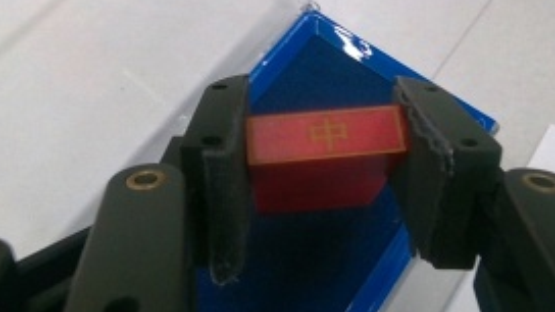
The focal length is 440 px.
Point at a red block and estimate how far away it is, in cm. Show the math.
Location: (323, 153)
Edge pixels: (250, 165), (405, 153)
Apparent size = √((405 - 250)² + (165 - 153)²) = 155 px
Actual size ≈ 3.5 cm
Depth = focal length · actual size / apparent size = 440 · 3.5 / 155 = 9.9 cm
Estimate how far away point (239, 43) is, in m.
0.185
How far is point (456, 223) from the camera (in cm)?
8.5
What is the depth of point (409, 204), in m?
0.099
